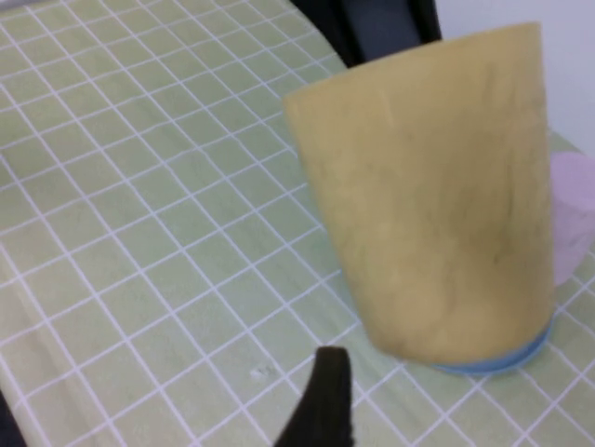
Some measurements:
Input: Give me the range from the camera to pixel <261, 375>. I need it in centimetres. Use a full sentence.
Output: The estimated depth of pixel <261, 375> from the camera is 43.3 cm.
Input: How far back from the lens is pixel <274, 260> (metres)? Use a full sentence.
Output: From where the picture was taken, pixel <274, 260> is about 0.501 m away.
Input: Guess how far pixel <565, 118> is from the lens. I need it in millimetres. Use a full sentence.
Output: Along the camera's viewing axis, pixel <565, 118> is 672 mm out.
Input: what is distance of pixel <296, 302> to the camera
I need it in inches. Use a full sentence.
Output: Pixel <296, 302> sits 18.8 in from the camera.
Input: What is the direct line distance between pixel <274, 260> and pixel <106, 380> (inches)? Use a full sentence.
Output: The actual distance between pixel <274, 260> and pixel <106, 380> is close to 6.7 in.
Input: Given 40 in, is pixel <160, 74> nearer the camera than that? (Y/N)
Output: Y
